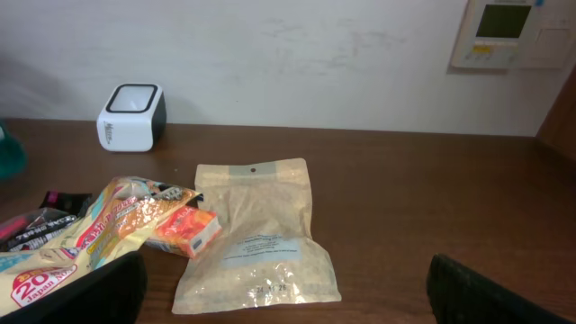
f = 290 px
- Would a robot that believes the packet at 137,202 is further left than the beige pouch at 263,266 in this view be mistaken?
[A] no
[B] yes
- A
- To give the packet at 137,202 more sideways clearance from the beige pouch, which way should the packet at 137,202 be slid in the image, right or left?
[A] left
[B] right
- A
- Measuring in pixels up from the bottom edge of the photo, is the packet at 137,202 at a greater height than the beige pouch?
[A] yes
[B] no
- A
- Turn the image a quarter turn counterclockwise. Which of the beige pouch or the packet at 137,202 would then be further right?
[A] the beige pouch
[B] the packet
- A
